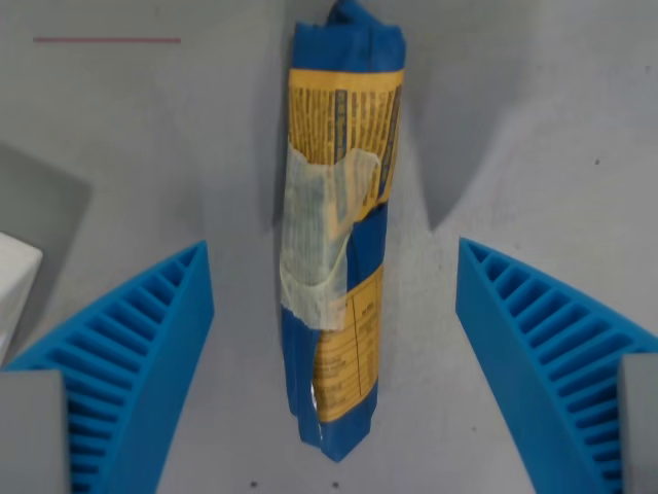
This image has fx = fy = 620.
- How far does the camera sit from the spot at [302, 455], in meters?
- 0.27 meters
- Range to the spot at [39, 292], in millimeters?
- 233 millimeters
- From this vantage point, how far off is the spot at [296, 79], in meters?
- 0.18 meters
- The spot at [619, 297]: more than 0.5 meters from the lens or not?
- no
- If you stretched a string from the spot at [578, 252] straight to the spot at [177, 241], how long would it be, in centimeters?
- 15 centimeters
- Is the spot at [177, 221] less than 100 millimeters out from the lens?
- no
